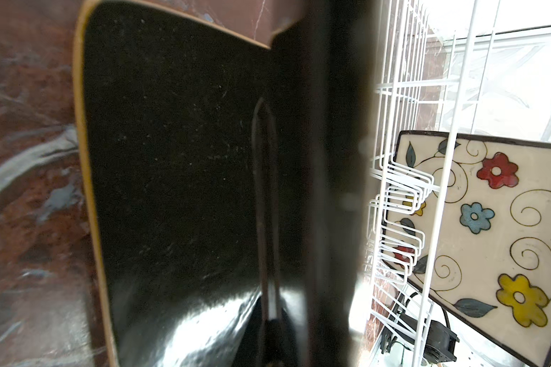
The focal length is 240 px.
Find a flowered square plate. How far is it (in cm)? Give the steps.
Position in the image: (529, 199)
Endpoints: (499, 345), (541, 142)
Size in pixels = sqrt((541 - 499)^2 + (345 - 142)^2) = 207 px
True size: about 21.3 cm
Distance from the camera = focal length * true size / size in pixels = 240 * 21.3 / 207 = 24.7 cm
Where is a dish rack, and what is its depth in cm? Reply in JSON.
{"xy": [394, 236], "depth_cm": 38.8}
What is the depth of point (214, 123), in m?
0.14
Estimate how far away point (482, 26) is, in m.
0.66
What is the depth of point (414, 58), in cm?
45.5
